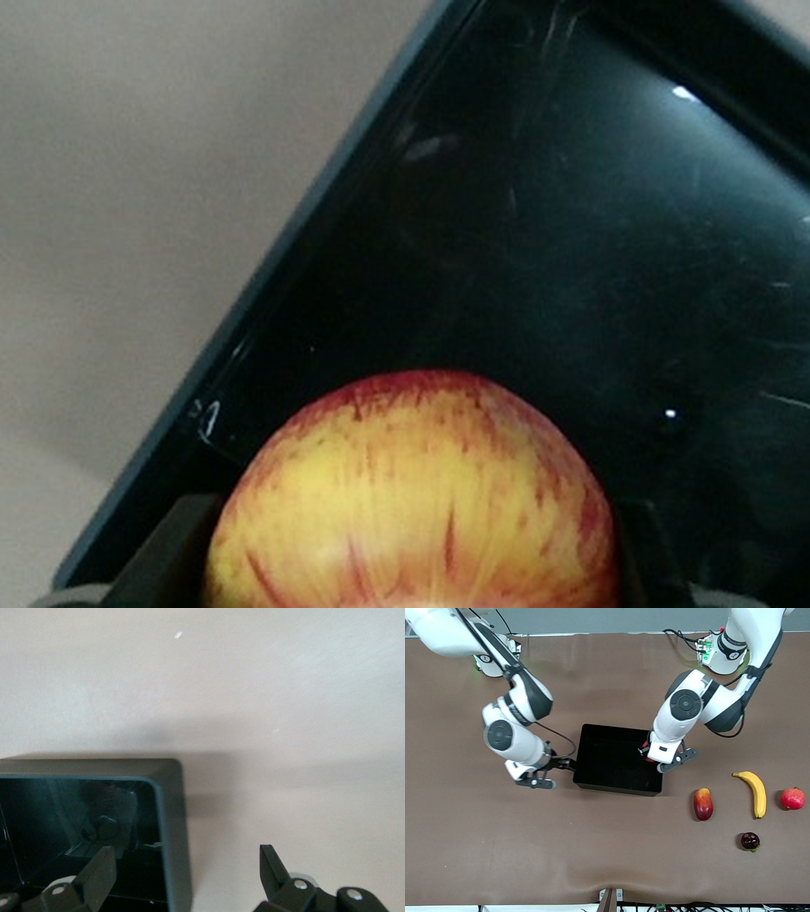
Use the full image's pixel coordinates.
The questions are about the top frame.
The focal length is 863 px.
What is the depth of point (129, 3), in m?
0.294
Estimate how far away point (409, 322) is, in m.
0.321
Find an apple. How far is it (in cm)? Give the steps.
Pixel: (406, 575)
Edge pixels: (205, 565), (617, 565)
Size in pixels = 617 − 205 = 412 px
Physical size ≈ 6.4 cm
Depth = focal length × physical size / size in pixels = 863 × 6.4 / 412 = 13.4 cm
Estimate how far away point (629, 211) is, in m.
0.311
